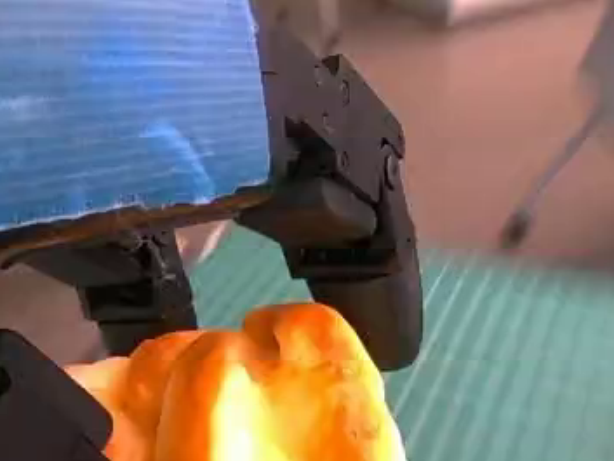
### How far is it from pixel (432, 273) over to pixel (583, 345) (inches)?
3.0 inches

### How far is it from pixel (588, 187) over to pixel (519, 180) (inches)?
6.6 inches

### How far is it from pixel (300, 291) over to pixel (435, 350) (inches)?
2.8 inches

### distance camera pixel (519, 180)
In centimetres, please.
185.4 centimetres

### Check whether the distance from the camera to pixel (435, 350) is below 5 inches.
no

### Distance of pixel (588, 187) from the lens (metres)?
1.795 metres

